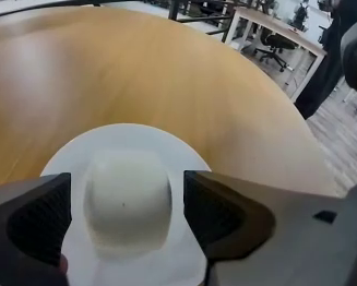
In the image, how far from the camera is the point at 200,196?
8.7cm

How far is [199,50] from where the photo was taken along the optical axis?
0.349 meters

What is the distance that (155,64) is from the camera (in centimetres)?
26.3

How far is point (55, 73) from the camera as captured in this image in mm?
181

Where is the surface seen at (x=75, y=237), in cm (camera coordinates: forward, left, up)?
(10.7, 7.0, -7.7)

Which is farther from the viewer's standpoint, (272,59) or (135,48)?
(272,59)

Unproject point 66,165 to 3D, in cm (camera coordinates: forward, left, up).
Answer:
(12.4, 9.3, -2.5)

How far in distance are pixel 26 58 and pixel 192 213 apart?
1.076 ft

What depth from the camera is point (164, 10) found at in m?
3.703

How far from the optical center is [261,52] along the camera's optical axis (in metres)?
2.944

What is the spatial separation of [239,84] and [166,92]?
0.510ft

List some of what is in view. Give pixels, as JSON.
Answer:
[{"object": "domed knob", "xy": [127, 193]}]

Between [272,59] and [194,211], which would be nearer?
[194,211]

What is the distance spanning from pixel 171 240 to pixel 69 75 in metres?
0.236

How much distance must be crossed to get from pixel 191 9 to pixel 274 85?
4241 mm

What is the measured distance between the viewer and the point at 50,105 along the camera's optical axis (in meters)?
0.153

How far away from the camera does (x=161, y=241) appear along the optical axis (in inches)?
4.66

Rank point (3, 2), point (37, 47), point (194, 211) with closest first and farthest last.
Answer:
point (194, 211)
point (37, 47)
point (3, 2)
